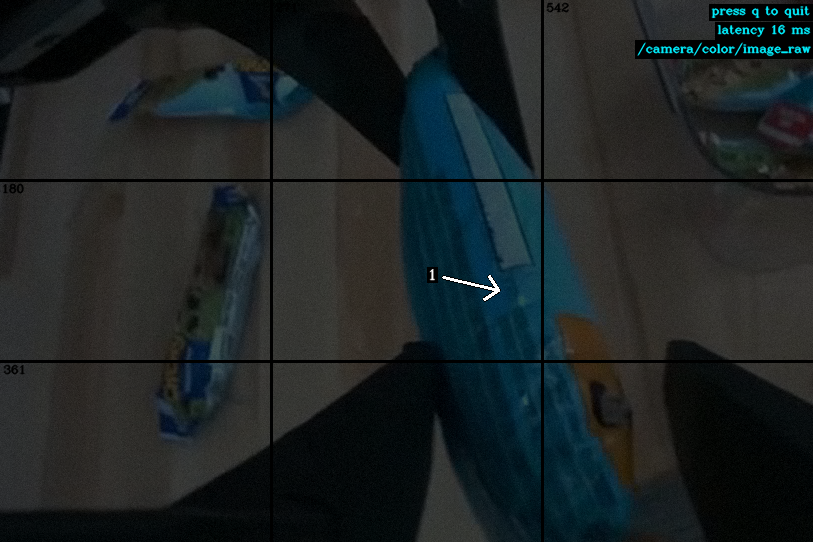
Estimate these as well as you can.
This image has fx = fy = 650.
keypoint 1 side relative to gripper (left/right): Left
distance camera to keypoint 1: 10.0 cm
